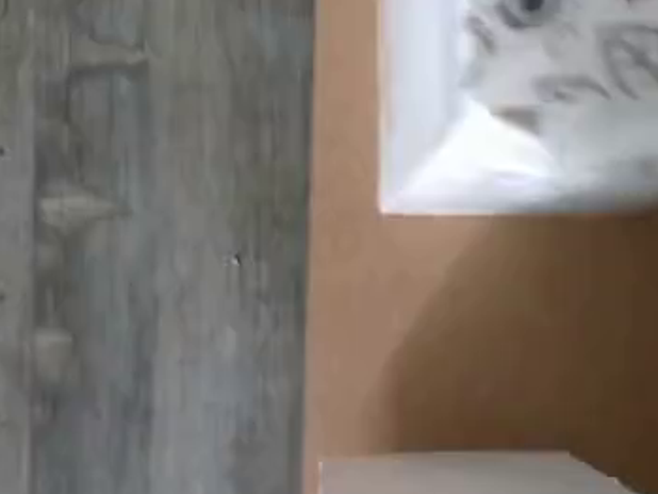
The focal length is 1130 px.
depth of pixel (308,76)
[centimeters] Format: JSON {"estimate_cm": 38.3}
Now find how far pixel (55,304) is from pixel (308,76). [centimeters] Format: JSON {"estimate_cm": 11.4}
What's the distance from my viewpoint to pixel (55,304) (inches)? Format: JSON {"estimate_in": 14.8}
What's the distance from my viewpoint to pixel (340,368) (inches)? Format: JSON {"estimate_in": 12.2}
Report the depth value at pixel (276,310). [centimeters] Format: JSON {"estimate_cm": 38.0}
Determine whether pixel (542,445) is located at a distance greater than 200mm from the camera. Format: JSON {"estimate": true}
